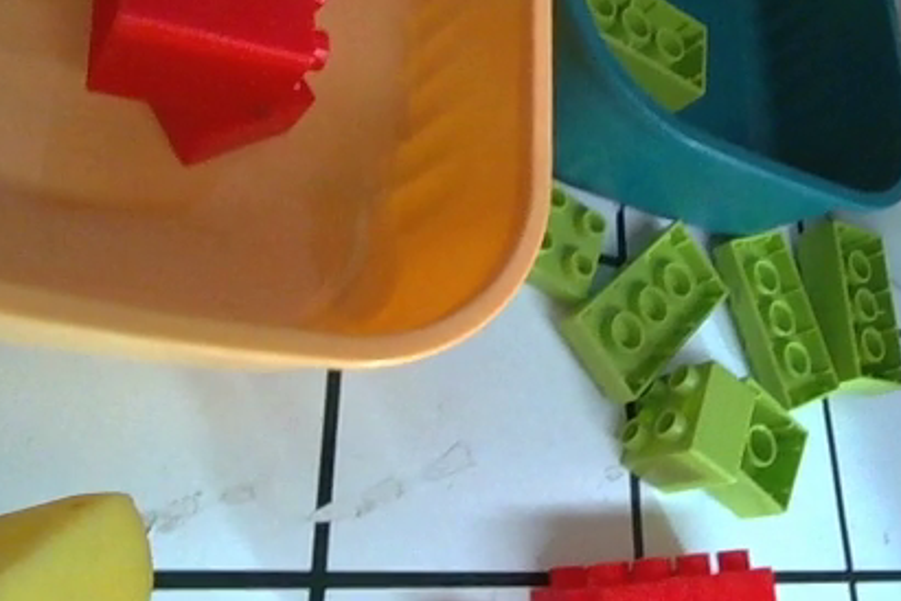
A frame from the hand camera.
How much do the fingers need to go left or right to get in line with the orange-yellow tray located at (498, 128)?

Best guess: 1.7 centimetres to the left.

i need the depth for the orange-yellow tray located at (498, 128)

I'd estimate 21.4 centimetres.

